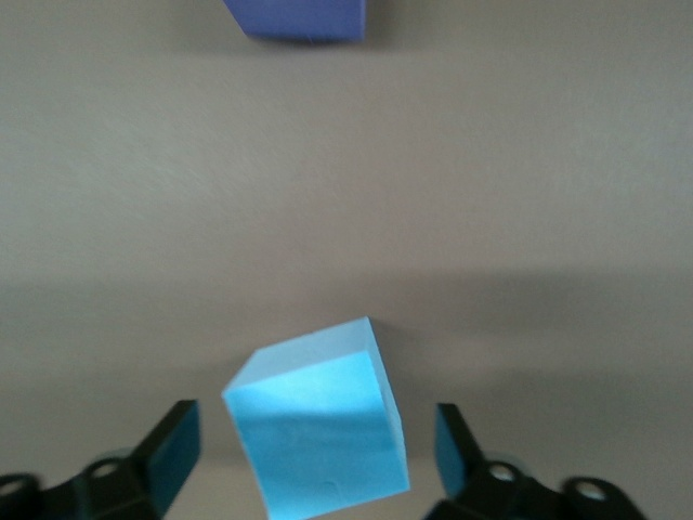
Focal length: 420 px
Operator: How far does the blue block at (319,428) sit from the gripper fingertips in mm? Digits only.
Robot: 9
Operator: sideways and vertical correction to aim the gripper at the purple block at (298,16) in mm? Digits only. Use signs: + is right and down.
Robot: [-11, -161]
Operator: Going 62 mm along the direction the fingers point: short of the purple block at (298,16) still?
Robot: no
